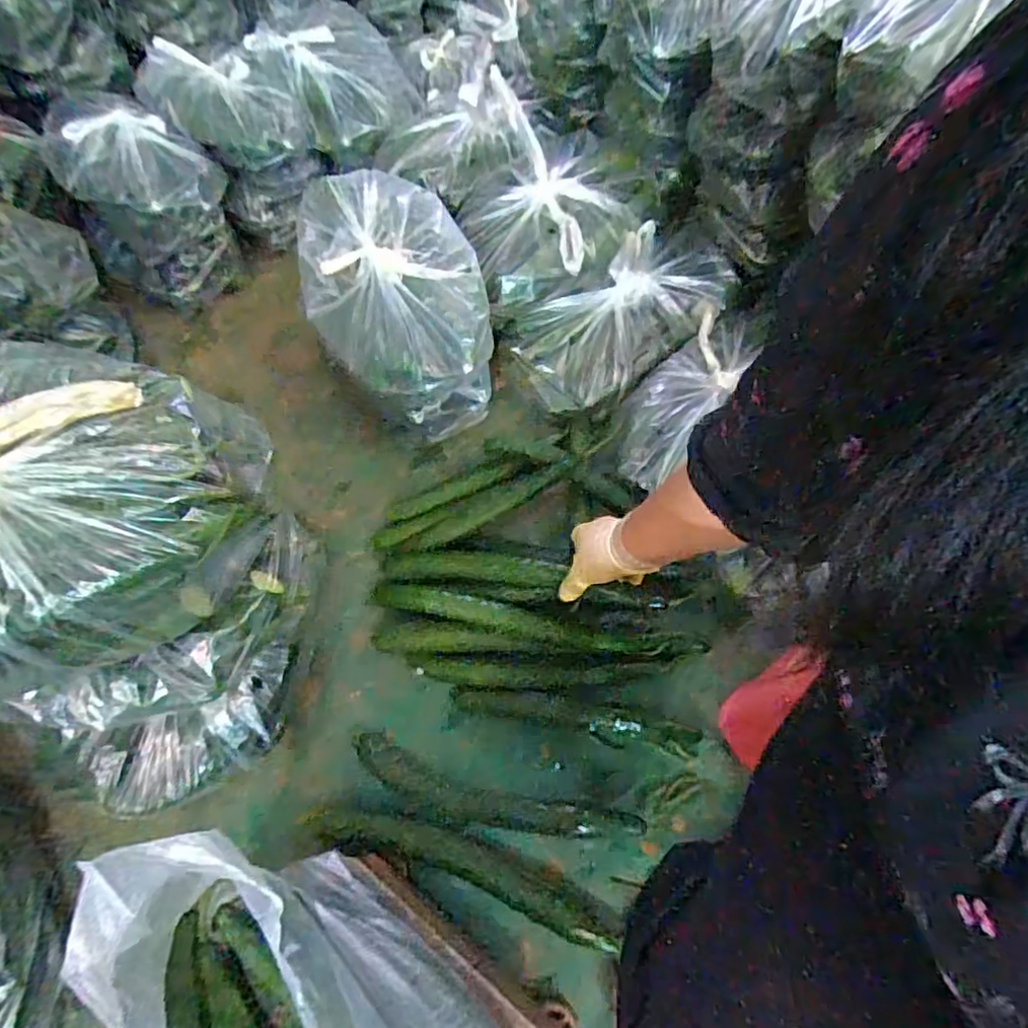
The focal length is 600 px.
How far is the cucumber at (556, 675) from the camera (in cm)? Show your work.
Opposite edges: (410, 665), (662, 671)
True span ≈ 29.7 cm
Span in pixels = √((662 - 410)² + (671 - 665)²) = 252 px
Depth = focal length · true span / span in pixels = 600 · 29.7 / 252 = 70.7 cm
